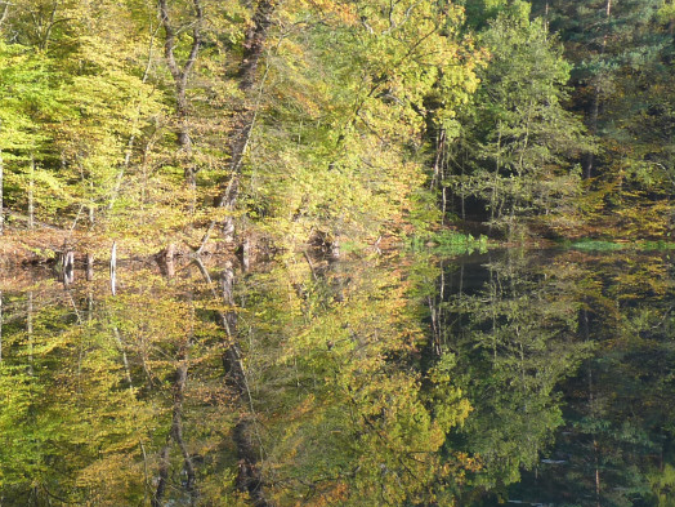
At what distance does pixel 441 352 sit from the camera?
1111 cm

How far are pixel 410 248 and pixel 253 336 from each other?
23.5m

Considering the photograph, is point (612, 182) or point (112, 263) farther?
point (612, 182)

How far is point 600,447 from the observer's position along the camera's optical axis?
724 cm

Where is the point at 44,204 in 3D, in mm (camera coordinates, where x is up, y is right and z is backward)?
(1203, -7177, -20820)

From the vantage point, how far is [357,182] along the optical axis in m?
27.6

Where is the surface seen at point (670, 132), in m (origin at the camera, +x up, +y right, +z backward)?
(5.06, 13.60, -39.21)

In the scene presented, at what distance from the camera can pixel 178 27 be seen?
2144cm

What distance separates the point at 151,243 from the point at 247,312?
324 inches

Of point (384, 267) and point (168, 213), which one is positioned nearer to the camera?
point (168, 213)

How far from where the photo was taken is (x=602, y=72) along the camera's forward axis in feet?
133

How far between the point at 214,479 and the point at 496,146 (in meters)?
33.0

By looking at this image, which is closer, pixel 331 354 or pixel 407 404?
pixel 407 404

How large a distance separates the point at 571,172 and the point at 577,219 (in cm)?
197

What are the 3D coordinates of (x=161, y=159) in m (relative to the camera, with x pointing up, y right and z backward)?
(2.26, -4.22, -20.73)

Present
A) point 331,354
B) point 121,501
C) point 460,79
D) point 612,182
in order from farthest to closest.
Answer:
1. point 612,182
2. point 460,79
3. point 331,354
4. point 121,501

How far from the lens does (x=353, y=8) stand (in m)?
24.0

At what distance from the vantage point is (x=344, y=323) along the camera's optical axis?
13511mm

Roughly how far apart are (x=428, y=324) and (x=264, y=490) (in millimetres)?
8316

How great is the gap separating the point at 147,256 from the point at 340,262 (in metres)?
6.72

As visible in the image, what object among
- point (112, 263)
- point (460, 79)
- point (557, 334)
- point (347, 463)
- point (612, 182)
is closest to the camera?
point (347, 463)

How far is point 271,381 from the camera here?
352 inches

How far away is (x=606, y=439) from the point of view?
7.47m
